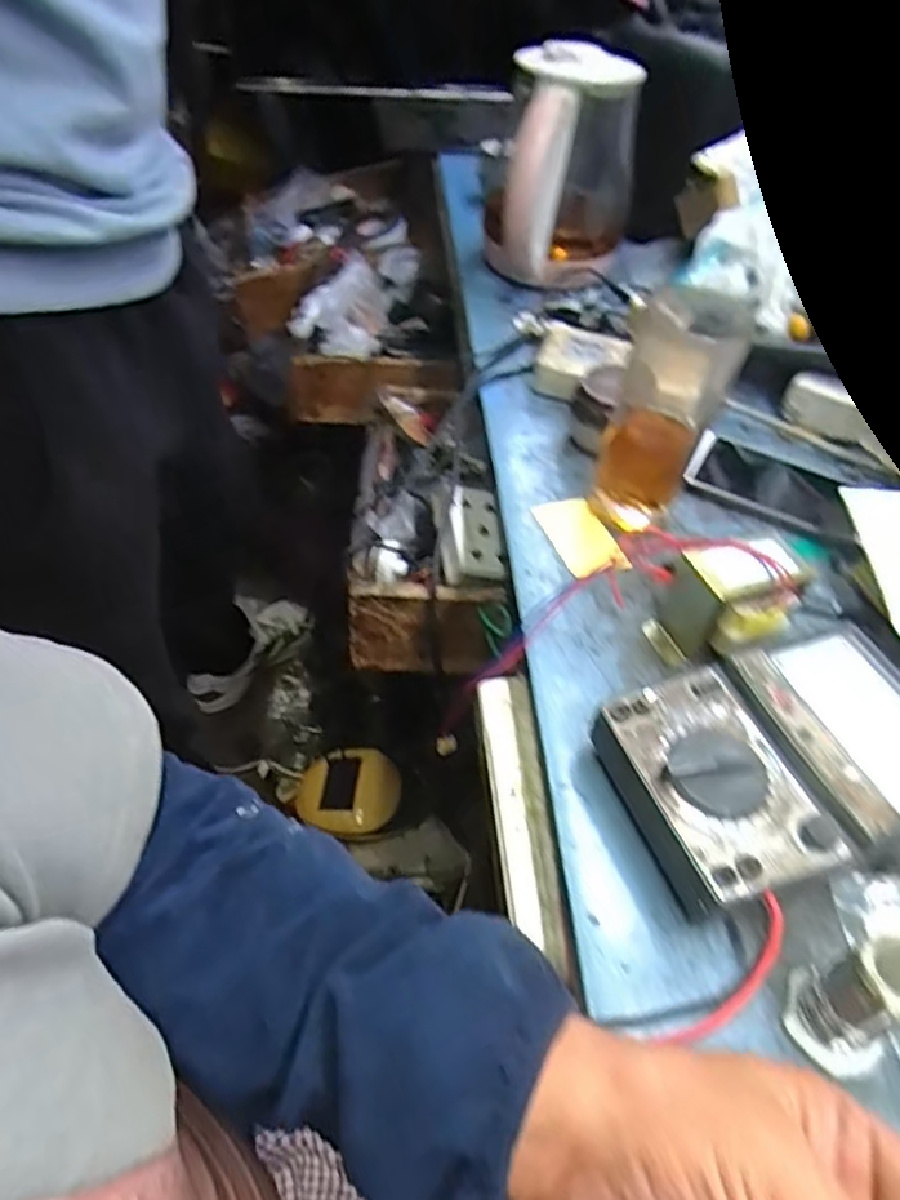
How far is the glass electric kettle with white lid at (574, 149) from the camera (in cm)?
72.0
